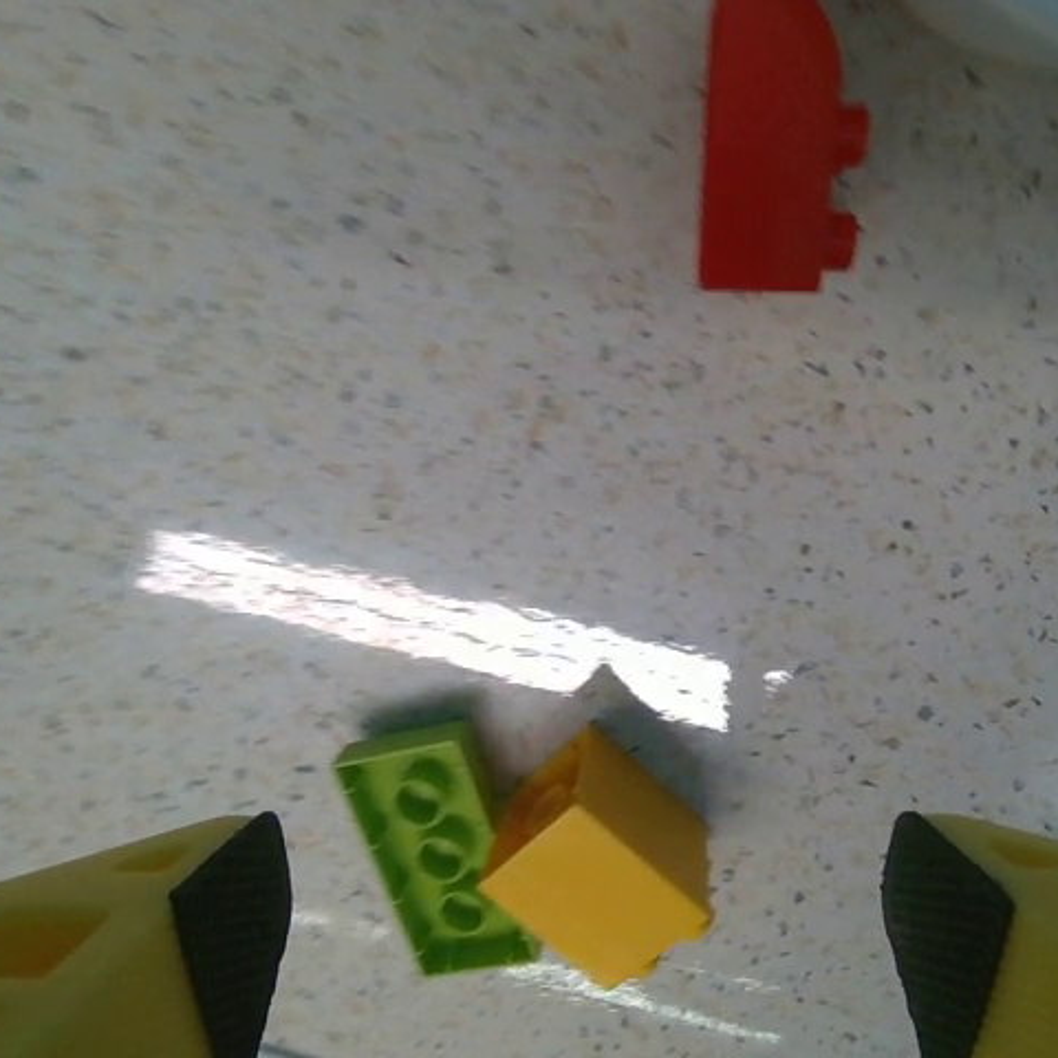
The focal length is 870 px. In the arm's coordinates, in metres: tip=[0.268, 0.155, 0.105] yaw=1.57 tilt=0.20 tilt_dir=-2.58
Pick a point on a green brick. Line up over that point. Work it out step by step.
Green brick: at (439, 847)
Where the gripper would land: (630, 565)
Gap right in the picture ~ -0.046 m
Gap up in the picture ~ -0.071 m
Picture right, in the arm's axes = (cos(yaw), sin(yaw)) = (cos(1.57), sin(1.57)) = (0.001, 1.000)
Picture up, in the arm's axes = (-sin(yaw), cos(yaw)) = (-1.000, 0.001)
Move = gap right * picture right + gap up * picture up = -0.046 * (0.001, 1.000) + (-0.071) * (-1.000, 0.001) = (0.071, -0.046) m
New position = tip + move = (0.268, 0.155) + (0.071, -0.046) = (0.339, 0.109) m
Distance to move = sqrt(0.071**2 + (-0.046)**2) = 0.085 m
Lined up before moving (within 0.02 m)? 0.085 >= 0.02, so no
